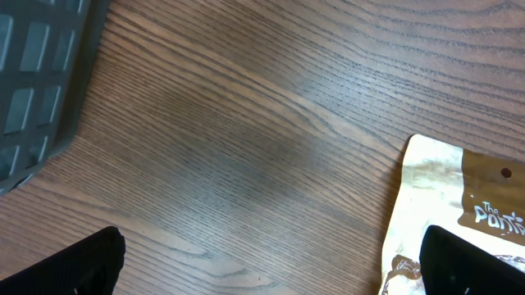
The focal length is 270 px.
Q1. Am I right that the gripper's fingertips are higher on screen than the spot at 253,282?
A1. Yes.

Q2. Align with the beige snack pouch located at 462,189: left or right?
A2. Right.

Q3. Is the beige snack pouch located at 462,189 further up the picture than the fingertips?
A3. Yes.

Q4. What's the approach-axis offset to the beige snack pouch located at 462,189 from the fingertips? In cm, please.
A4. Approximately 11.2 cm.

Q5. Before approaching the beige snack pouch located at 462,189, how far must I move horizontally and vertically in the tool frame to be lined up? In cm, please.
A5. Right 16.6 cm, down 5.6 cm.

